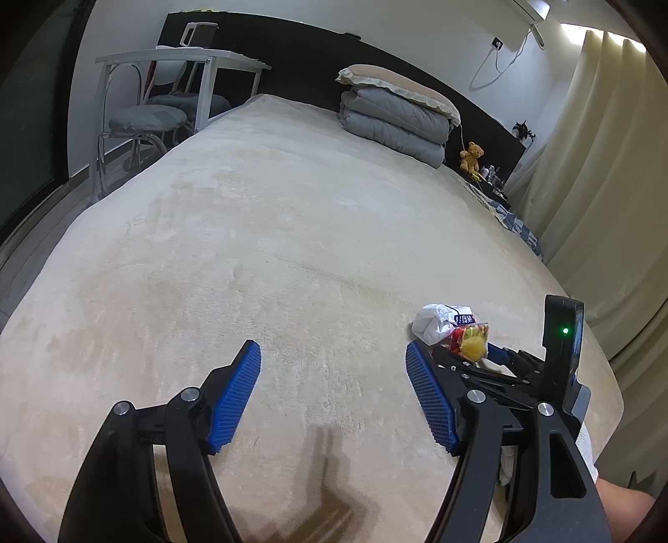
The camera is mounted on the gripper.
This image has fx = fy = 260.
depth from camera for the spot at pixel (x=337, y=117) approximately 53.3 inches
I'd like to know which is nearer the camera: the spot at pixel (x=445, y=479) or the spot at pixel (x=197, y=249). the spot at pixel (x=445, y=479)
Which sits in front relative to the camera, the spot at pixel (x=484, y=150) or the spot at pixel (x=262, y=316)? the spot at pixel (x=262, y=316)
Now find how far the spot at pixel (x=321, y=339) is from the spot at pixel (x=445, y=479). approximately 6.6 inches
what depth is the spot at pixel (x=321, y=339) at approximately 8.3 inches
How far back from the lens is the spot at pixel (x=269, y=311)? approximately 8.2 inches
